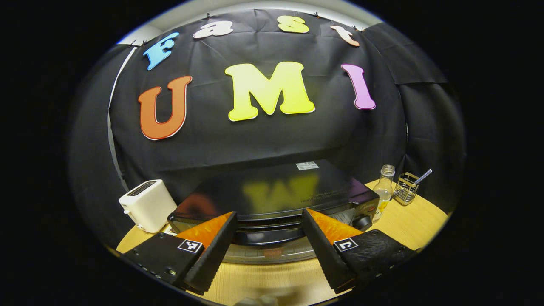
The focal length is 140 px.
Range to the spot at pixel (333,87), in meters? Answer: 0.472 meters
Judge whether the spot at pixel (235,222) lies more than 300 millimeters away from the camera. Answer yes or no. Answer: no
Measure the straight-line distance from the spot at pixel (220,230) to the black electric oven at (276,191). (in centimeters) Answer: 11.7 centimeters
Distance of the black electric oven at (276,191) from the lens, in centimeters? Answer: 20.0 centimeters
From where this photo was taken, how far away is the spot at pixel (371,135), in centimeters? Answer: 50.8 centimeters
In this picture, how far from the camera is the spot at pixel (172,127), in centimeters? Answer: 41.4 centimeters
